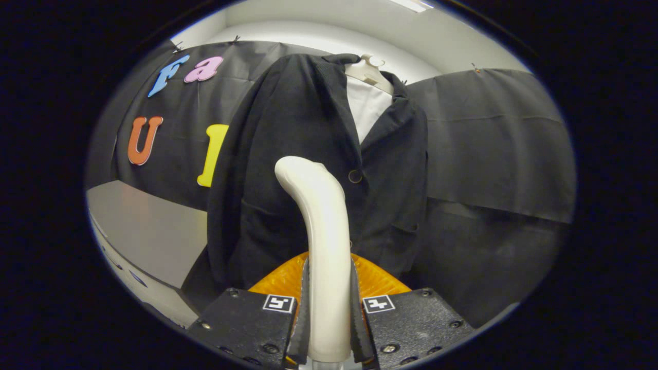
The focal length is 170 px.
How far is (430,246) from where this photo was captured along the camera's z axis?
520 millimetres

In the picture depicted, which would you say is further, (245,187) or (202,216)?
(202,216)

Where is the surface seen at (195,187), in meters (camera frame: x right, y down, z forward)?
(-0.618, -0.006, 0.542)

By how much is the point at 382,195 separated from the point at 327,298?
223 millimetres

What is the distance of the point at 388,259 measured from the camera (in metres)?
0.29

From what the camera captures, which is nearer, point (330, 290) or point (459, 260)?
point (330, 290)

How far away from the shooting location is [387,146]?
0.28 m

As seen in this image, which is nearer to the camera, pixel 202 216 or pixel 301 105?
pixel 301 105

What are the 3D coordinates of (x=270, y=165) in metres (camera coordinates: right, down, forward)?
(-0.091, -0.038, 0.224)

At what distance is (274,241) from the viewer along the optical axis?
22.8cm

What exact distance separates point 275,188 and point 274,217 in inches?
1.90

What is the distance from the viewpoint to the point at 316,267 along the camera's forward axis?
10.0 centimetres

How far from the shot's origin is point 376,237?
0.27 meters

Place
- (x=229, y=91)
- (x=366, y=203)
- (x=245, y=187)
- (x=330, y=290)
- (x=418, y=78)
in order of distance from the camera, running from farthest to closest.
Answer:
(x=418, y=78)
(x=229, y=91)
(x=366, y=203)
(x=245, y=187)
(x=330, y=290)

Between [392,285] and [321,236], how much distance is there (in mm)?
63

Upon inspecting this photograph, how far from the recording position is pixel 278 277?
0.09 metres

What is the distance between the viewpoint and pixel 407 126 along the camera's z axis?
300 millimetres

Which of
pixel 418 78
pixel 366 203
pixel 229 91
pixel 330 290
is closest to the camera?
pixel 330 290

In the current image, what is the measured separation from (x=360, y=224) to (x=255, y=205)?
0.17 metres

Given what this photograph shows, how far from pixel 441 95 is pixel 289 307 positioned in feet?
2.98

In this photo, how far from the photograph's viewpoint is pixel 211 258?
202 millimetres

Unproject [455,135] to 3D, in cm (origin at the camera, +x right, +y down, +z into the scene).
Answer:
(47.8, -23.7, 48.4)

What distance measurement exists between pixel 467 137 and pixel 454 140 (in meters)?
0.06
